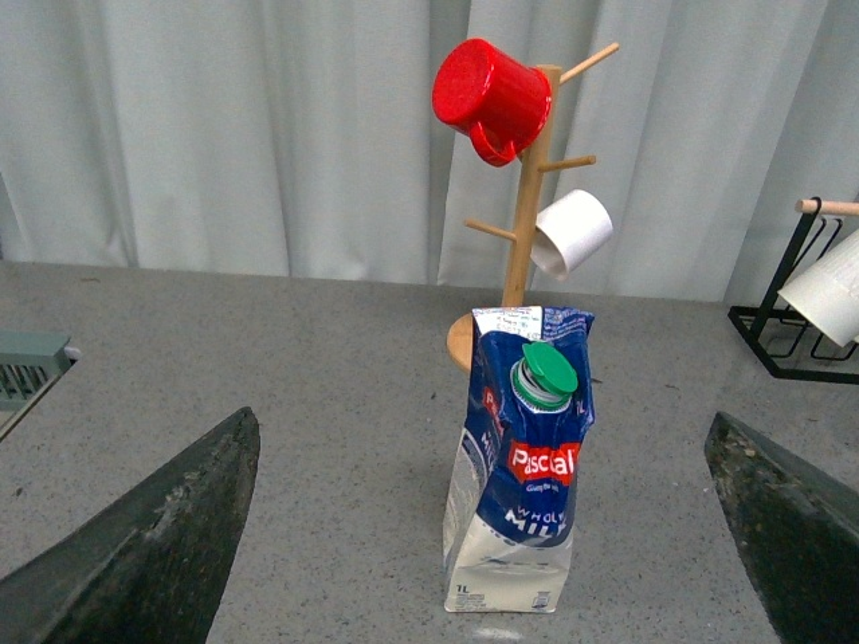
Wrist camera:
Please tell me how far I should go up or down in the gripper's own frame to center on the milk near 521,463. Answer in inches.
4.5 in down
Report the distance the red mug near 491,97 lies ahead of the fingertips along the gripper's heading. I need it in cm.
34.7 cm
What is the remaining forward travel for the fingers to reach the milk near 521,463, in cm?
10.9 cm
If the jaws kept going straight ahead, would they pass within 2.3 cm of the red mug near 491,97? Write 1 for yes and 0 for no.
0
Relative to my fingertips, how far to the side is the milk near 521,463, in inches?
1.3 in to the right
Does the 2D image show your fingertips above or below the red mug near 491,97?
below
